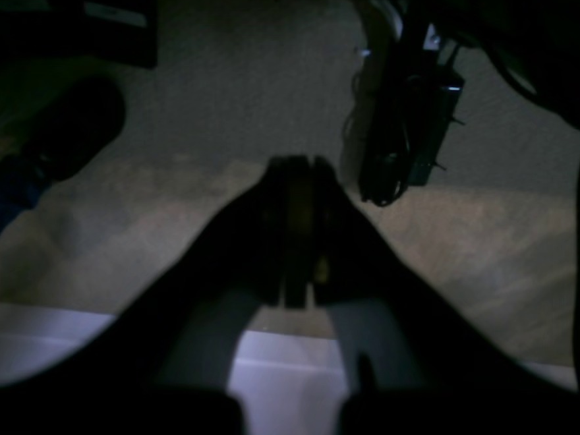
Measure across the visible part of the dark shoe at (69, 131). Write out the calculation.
Physical size ≈ 20.3 cm
Endpoints: (37, 161), (119, 87)
Size in the image = sqrt((119 - 37)^2 + (161 - 87)^2) = 110 px
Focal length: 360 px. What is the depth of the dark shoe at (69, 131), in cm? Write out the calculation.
Distance = focal length * physical size / size in the image = 360 * 20.3 / 110 = 66.4 cm
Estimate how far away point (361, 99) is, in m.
0.652
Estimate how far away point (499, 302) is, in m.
1.057
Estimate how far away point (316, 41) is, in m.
0.593
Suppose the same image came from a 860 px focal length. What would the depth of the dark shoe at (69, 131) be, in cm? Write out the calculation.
Distance = focal length * physical size / size in the image = 860 * 20.3 / 110 = 158.7 cm
